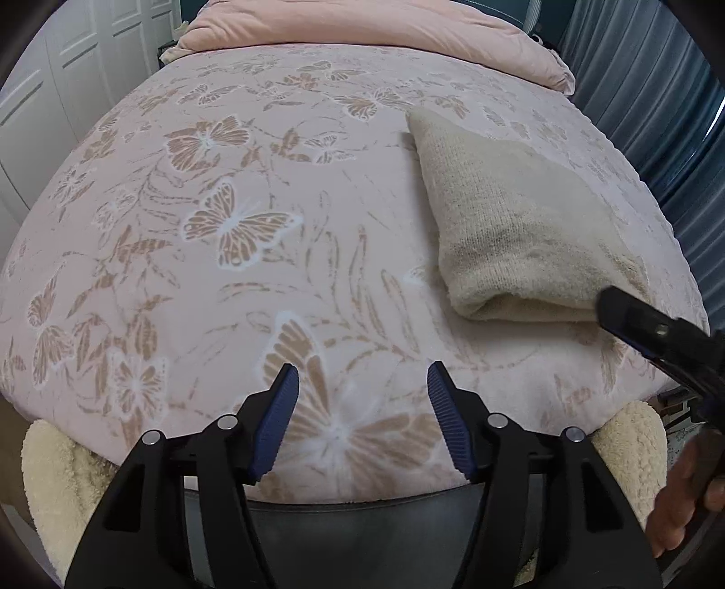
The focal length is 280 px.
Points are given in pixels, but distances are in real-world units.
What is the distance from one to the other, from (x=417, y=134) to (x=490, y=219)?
154 millimetres

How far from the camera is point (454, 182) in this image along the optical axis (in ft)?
0.678

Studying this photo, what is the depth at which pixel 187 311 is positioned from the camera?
185 millimetres

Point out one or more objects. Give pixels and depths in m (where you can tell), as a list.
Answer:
- cream knitted garment (507, 226): 0.177 m
- folded pink duvet (371, 32)
- pink butterfly bedspread (254, 254): 0.219 m

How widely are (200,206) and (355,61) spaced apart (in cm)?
57.9

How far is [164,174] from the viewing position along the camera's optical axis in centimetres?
25.4

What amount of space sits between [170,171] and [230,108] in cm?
17.4

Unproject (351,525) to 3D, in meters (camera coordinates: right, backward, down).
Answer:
(-0.008, -0.161, 0.178)

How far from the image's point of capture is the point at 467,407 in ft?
0.268

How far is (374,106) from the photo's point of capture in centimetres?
37.7

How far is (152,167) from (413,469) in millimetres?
431

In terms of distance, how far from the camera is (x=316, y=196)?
10.24 inches

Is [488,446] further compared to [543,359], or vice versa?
[543,359]

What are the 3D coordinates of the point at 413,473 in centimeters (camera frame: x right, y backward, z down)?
(3.7, -16.9, 12.9)

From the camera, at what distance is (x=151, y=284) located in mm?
189

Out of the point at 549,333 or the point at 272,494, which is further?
the point at 549,333

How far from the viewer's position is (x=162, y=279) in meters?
0.194

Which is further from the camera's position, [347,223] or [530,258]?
[347,223]
